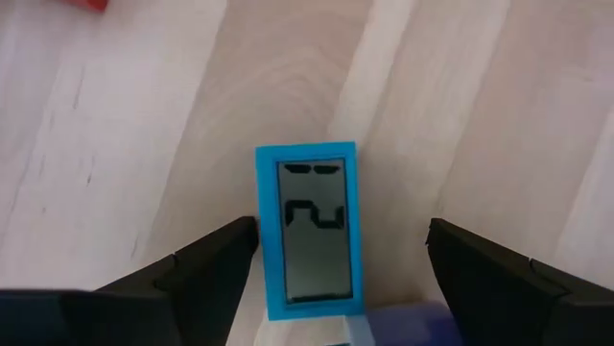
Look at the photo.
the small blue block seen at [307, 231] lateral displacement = Left 0.011 metres
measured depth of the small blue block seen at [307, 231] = 0.099 metres
